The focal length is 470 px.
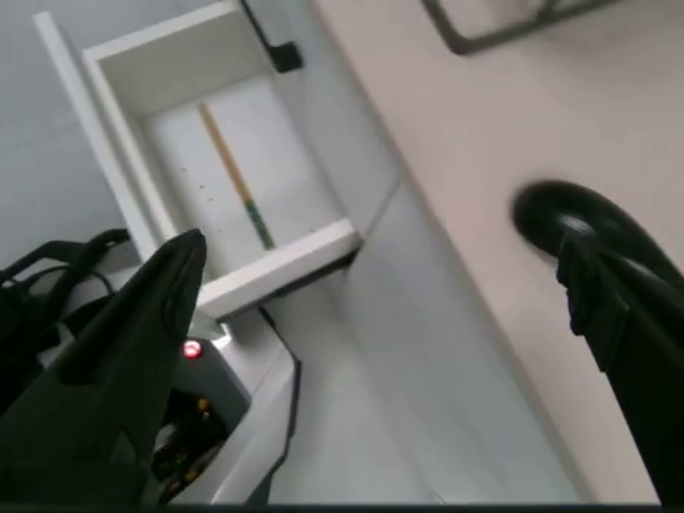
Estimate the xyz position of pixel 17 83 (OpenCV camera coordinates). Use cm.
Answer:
(-71.4, -38.2, 103.4)

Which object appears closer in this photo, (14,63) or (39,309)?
(39,309)

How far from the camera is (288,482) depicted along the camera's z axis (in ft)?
3.026

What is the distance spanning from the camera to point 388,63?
0.764ft

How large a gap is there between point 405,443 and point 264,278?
0.580 m

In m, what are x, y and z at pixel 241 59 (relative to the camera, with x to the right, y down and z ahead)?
(-0.139, -0.272, 0.643)

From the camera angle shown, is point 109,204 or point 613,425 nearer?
point 613,425

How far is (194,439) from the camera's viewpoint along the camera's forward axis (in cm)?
75.6

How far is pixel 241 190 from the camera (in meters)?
0.640

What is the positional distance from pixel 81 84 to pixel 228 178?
0.209m

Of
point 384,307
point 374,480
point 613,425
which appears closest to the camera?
point 613,425

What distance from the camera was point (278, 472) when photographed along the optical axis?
92.5 centimetres

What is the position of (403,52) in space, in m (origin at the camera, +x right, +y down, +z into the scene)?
(0.031, -0.103, 0.233)

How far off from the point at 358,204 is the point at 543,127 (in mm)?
240

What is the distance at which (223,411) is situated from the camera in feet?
2.412

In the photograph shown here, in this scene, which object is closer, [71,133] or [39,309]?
[39,309]

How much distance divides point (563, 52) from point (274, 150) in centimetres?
46.7

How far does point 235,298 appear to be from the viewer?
0.523m

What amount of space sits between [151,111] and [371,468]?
0.750 meters

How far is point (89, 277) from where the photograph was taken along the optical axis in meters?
0.739

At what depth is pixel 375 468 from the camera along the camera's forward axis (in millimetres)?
920

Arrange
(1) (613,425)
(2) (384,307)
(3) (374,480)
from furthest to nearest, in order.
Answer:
(3) (374,480)
(2) (384,307)
(1) (613,425)

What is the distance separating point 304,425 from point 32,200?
737 mm
